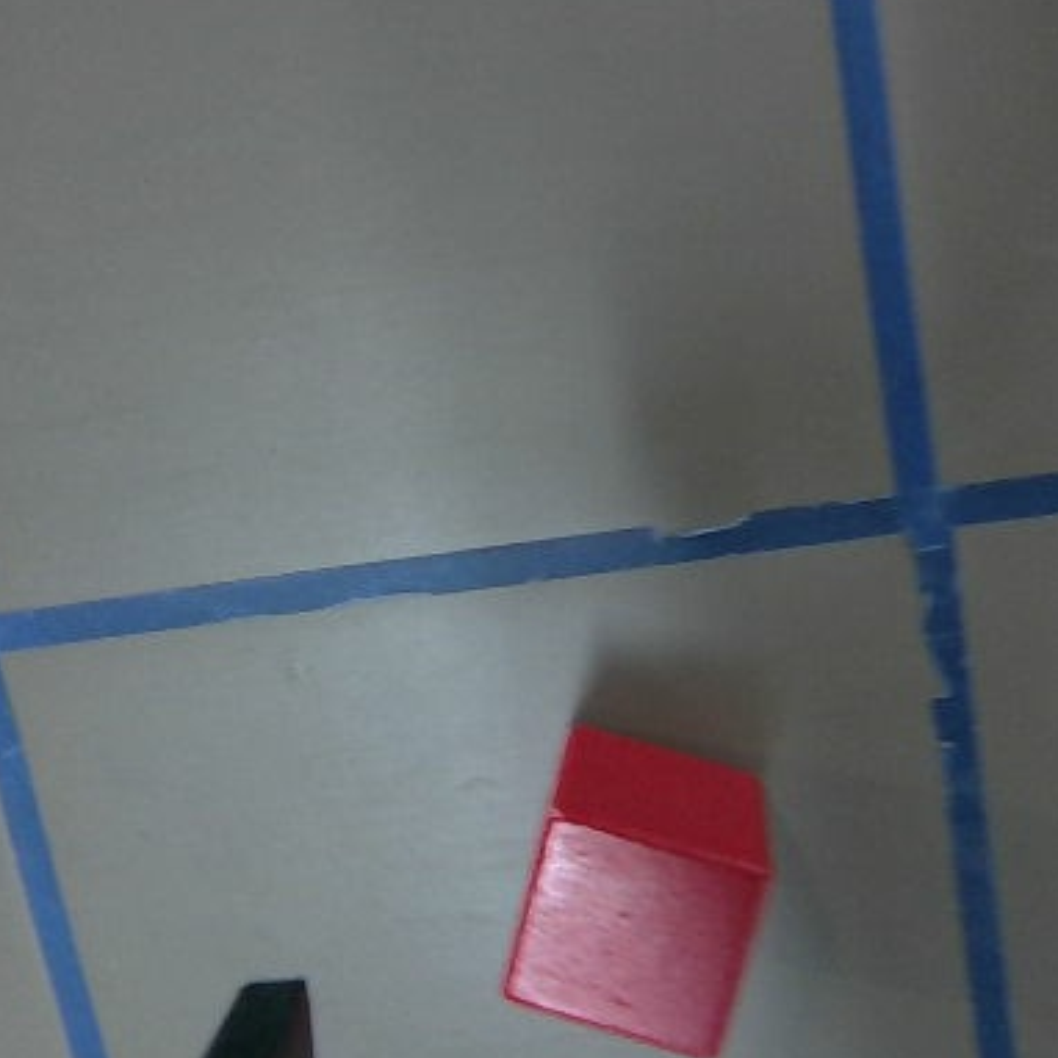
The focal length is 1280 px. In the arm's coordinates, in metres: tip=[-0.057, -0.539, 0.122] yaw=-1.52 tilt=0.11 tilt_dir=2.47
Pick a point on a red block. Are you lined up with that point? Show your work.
Red block: at (652, 871)
Going straight down, the gripper lands at: (697, 686)
Gap right in the picture ≈ -0.009 m
Gap up in the picture ≈ -0.025 m
Picture right, in the arm's axes = (cos(yaw), sin(yaw)) = (cos(-1.52), sin(-1.52)) = (0.051, -0.999)
Picture up, in the arm's axes = (-sin(yaw), cos(yaw)) = (0.999, 0.051)
Move = gap right × picture right + gap up × picture up = -0.009 × (0.051, -0.999) + (-0.025) × (0.999, 0.051) = (-0.025, 0.008) m
Goal = tip + move = (-0.057, -0.539) + (-0.025, 0.008) = (-0.082, -0.531) m
Distance to move = √((-0.025)² + 0.008²) = 0.026 m
Lined up (within 0.02 m)? 0.026 ≥ 0.02, so no
